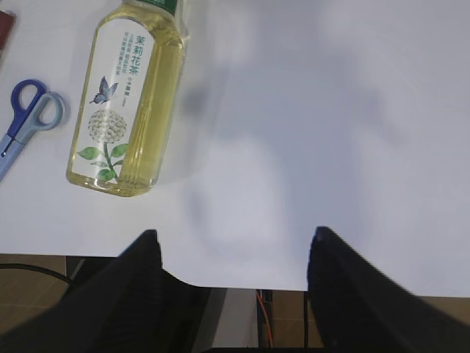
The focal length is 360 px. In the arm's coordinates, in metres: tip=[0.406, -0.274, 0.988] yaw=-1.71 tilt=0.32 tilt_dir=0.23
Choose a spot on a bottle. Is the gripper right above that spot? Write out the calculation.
Bottle: at (128, 95)
Going straight down, the gripper lands at: (254, 163)
Error right in the image ≈ -0.090 m
Error up in the image ≈ 0.056 m
Image right, in the arm's axes = (cos(yaw), sin(yaw)) = (cos(-1.71), sin(-1.71)) = (-0.139, -0.990)
Image up, in the arm's axes = (-sin(yaw), cos(yaw)) = (0.990, -0.139)
Move = error right · image right + error up · image up = -0.090 · (-0.139, -0.990) + 0.056 · (0.990, -0.139) = (0.068, 0.081) m
Target = tip + move = (0.406, -0.274) + (0.068, 0.081) = (0.474, -0.193) m
Distance to move = √(0.068² + 0.081²) = 0.106 m
Lined up (within 0.02 m)? 0.106 ≥ 0.02, so no
